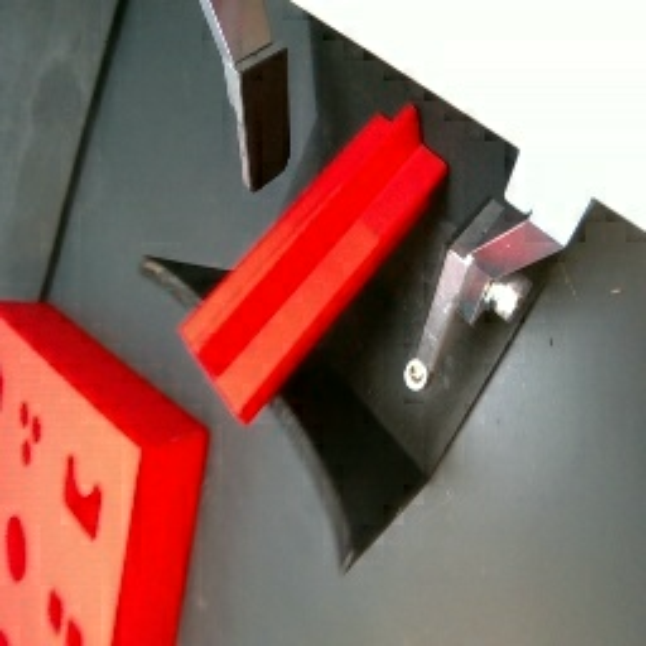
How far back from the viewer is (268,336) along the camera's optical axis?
129 millimetres

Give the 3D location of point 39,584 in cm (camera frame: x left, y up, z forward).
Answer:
(18.6, -13.0, 26.3)

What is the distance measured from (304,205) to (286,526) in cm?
13.5

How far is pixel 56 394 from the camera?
0.827 ft

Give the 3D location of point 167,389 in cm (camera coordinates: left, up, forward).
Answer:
(10.1, -3.3, 26.9)

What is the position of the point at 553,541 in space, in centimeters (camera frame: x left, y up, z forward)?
(-8.9, -6.1, 14.7)

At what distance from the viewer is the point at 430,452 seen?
6.52 inches

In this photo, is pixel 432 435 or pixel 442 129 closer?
pixel 442 129

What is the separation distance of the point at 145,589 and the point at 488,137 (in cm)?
24.7

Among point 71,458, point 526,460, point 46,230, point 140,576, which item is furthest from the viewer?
point 46,230

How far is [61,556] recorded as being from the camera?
247mm

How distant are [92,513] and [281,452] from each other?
0.12m

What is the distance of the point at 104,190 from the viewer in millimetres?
314

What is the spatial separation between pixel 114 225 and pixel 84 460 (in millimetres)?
140

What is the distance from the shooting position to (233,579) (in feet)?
0.77

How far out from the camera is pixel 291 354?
0.13 metres

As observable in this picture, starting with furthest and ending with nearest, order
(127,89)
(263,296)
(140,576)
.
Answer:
(127,89) > (140,576) > (263,296)

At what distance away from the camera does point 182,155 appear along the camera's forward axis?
26.2 cm

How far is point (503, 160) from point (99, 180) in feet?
1.01

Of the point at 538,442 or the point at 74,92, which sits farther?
the point at 74,92

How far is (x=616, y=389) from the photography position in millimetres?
137

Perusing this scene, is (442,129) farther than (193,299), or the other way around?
(193,299)

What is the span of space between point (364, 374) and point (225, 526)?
121 mm
